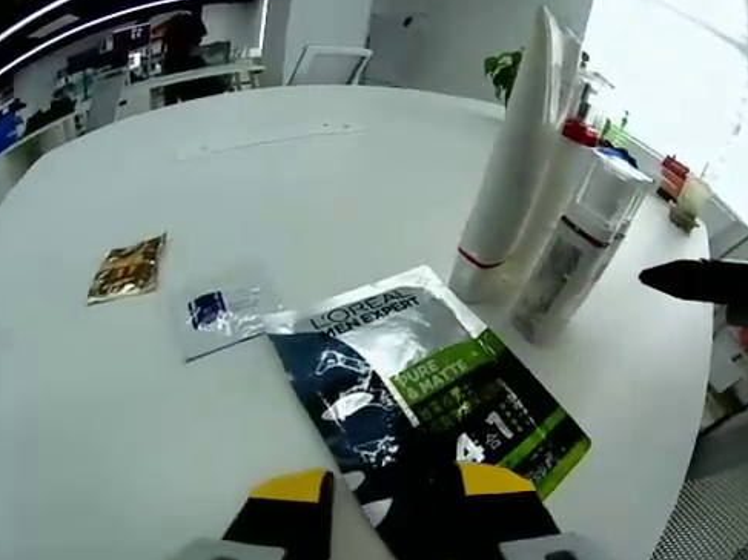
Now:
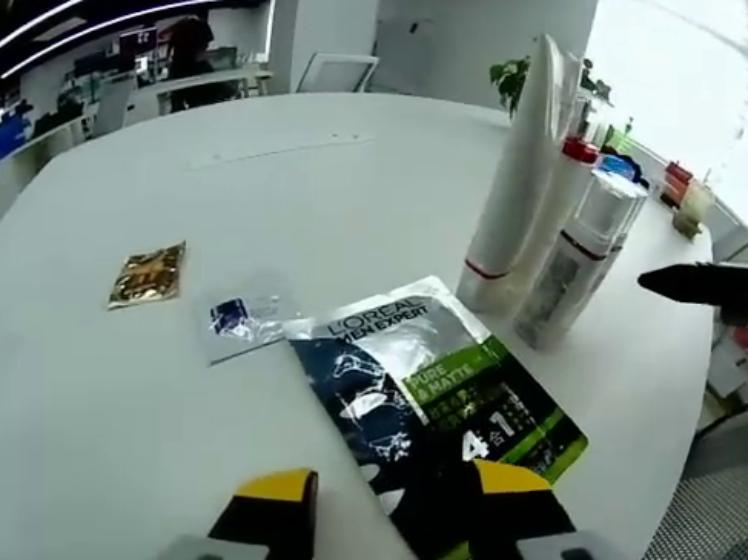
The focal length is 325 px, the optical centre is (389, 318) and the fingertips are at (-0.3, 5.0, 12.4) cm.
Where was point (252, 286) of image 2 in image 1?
[233, 277]
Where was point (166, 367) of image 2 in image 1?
[142, 365]
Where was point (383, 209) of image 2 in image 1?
[372, 198]
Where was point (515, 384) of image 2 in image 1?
[512, 381]
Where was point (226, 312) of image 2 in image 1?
[204, 305]
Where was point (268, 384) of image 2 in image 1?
[246, 382]
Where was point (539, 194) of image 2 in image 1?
[537, 178]
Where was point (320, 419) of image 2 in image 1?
[300, 421]
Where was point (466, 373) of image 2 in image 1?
[459, 370]
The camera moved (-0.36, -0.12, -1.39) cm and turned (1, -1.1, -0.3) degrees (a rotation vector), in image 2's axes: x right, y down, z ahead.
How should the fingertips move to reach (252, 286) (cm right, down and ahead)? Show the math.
In image 1: (233, 277)
Lens distortion: too large to triangulate
Estimated depth ≈ 21.2 cm
Right of the camera ≈ -9.6 cm
Down from the camera ≈ -2.3 cm
Offset = (right, down, depth) - fingertips = (-9.6, -2.3, 21.2) - (-0.3, 5.0, 12.4) = (-9.3, -7.3, 8.8) cm
Between the fingers? no
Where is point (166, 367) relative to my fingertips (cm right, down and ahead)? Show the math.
In image 1: (142, 365)
Lens distortion: too large to triangulate
Estimated depth ≈ 15.6 cm
Right of the camera ≈ -13.0 cm
Down from the camera ≈ 2.9 cm
Offset = (right, down, depth) - fingertips = (-13.0, 2.9, 15.6) - (-0.3, 5.0, 12.4) = (-12.7, -2.1, 3.2) cm
Between the fingers? no
